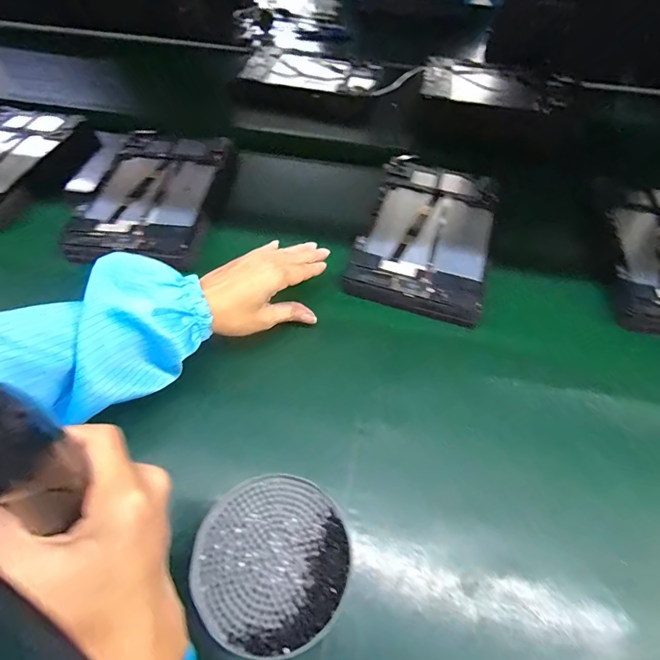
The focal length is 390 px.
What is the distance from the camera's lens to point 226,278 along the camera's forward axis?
1.146 feet

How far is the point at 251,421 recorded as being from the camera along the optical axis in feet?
1.295

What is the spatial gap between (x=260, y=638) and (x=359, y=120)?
2.326 ft

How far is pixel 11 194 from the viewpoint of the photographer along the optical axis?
0.502 metres

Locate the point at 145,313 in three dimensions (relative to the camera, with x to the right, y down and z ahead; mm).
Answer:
(-139, -12, 296)

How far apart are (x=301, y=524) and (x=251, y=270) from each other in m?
0.214

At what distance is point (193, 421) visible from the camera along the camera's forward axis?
0.375 meters

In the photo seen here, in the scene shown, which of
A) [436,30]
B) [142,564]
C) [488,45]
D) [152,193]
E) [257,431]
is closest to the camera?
[142,564]

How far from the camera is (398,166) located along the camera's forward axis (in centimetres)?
54.5

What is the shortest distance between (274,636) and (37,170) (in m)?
0.612

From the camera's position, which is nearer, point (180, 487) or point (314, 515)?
point (314, 515)

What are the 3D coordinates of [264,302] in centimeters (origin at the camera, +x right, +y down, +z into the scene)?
(-6.0, -2.5, 35.9)

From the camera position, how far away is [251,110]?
2.253ft

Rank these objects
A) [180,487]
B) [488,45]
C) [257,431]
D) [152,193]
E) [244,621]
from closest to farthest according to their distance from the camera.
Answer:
1. [244,621]
2. [180,487]
3. [257,431]
4. [152,193]
5. [488,45]

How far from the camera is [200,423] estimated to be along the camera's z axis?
1.240 feet

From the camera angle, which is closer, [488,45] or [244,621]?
[244,621]

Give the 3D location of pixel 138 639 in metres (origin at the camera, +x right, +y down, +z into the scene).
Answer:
(-0.095, 0.154, 0.196)

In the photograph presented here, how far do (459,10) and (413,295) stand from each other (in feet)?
3.125

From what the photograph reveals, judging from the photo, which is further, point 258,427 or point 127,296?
point 258,427

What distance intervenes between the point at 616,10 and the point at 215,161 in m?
0.748

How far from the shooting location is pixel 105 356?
0.962 feet

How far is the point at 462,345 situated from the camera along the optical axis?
41.6cm

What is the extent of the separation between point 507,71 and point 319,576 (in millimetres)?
794
